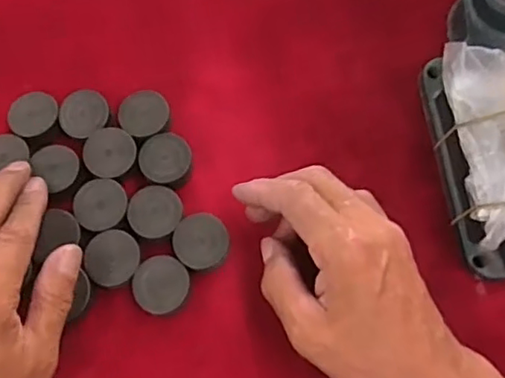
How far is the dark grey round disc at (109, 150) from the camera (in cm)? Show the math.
Opposite edges: (81, 152), (137, 152)
Real size ~ 3.6 cm
Size in pixels = 137 - 81 = 56 px
Focal length ~ 590 px
Depth = focal length * real size / size in pixels = 590 * 3.6 / 56 = 37.9 cm
